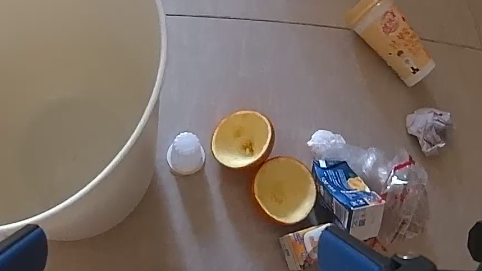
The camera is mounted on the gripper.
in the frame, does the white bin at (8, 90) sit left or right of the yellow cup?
Left
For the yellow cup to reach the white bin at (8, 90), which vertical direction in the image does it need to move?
Down
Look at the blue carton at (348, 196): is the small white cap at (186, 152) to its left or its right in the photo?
Left
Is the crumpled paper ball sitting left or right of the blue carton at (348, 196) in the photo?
Right
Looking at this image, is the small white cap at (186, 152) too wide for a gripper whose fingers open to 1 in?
Yes
